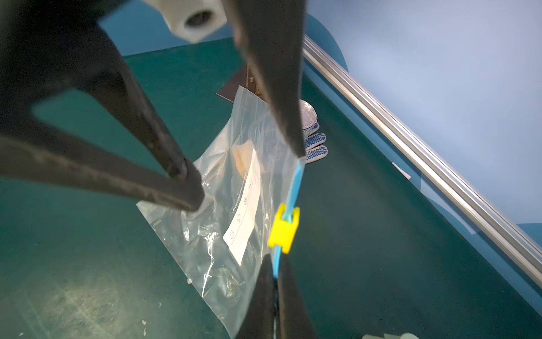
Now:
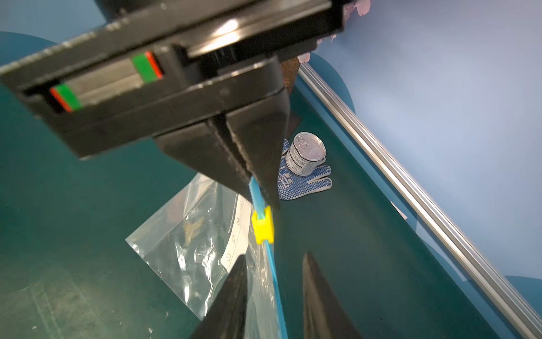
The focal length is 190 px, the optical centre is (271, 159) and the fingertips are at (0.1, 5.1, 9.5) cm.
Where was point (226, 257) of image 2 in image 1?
[229, 234]
